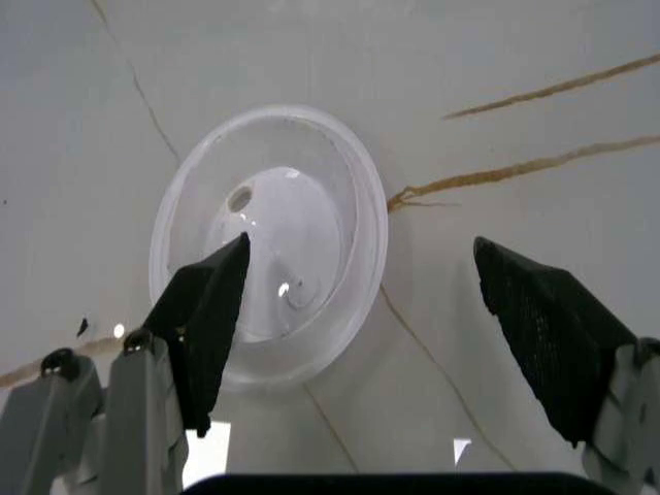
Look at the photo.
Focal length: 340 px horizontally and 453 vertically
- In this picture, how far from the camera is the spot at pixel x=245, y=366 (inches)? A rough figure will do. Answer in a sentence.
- The depth of the spot at pixel x=245, y=366 is 5 inches.
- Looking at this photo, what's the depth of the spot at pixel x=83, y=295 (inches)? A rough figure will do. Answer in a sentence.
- The spot at pixel x=83, y=295 is at a depth of 6 inches.
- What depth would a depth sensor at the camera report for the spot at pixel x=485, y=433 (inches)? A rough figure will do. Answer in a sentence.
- The spot at pixel x=485, y=433 appears at a camera distance of 4 inches.
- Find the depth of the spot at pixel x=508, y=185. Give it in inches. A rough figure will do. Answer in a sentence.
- From the viewpoint of this photo, the spot at pixel x=508, y=185 is 5 inches away.
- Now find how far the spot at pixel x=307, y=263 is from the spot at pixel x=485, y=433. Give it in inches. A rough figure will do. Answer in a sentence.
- From the spot at pixel x=485, y=433 to the spot at pixel x=307, y=263 it is 3 inches.
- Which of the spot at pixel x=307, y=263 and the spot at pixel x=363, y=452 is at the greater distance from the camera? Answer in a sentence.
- Of the two, the spot at pixel x=307, y=263 and the spot at pixel x=363, y=452, the farther is the spot at pixel x=307, y=263.
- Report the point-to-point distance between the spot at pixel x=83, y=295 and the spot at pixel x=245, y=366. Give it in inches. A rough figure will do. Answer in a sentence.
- The segment joining the spot at pixel x=83, y=295 and the spot at pixel x=245, y=366 has a length of 3 inches.
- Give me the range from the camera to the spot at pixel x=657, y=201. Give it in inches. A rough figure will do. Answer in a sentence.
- The spot at pixel x=657, y=201 appears at a camera distance of 5 inches.
